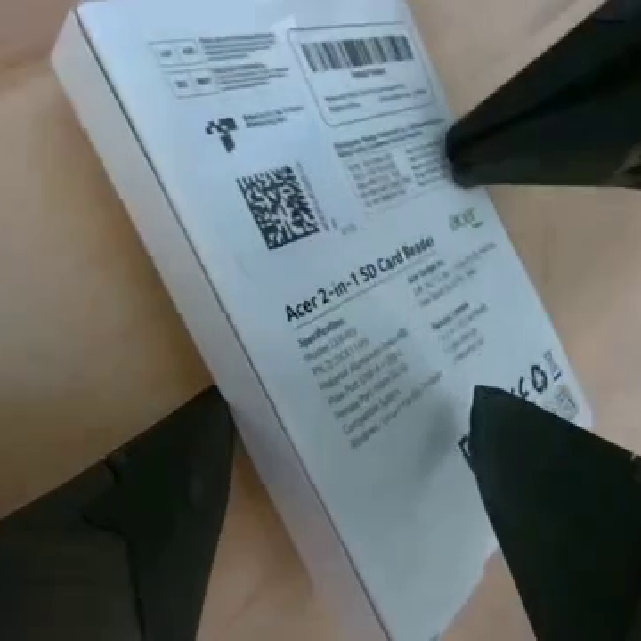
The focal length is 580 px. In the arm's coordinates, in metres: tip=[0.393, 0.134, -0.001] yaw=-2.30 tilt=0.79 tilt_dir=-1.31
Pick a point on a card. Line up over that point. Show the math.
Card: pixel (348, 287)
Going straight down, the gripper lands at: (364, 415)
Gap right in the picture ≈ -0.006 m
Gap up in the picture ≈ 0.023 m
Picture right, in the arm's axes = (cos(yaw), sin(yaw)) = (cos(-2.30), sin(-2.30)) = (-0.666, -0.746)
Picture up, in the arm's axes = (-sin(yaw), cos(yaw)) = (0.746, -0.666)
Move = gap right * picture right + gap up * picture up = -0.006 * (-0.666, -0.746) + 0.023 * (0.746, -0.666) = (0.021, -0.011) m
New position = tip + move = (0.393, 0.134) + (0.021, -0.011) = (0.414, 0.123) m
Length of the move = sqrt(0.021^2 + (-0.011)^2) = 0.024 m
Lined up already (within 0.02 m)? 0.024 >= 0.02, so no
